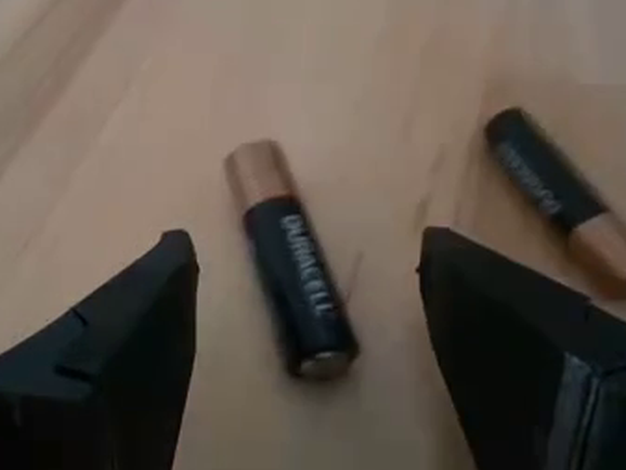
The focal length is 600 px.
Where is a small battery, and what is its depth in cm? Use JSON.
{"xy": [318, 339], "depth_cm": 10.4}
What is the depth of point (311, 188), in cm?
13.8
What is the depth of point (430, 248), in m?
0.100
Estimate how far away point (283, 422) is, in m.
0.107
